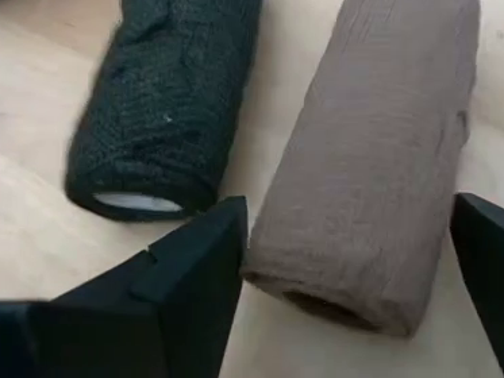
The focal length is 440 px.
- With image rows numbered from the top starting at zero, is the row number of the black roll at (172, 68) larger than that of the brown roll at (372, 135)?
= no
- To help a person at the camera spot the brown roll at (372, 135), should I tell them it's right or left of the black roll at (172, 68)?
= right
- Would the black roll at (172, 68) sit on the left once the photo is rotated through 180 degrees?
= no
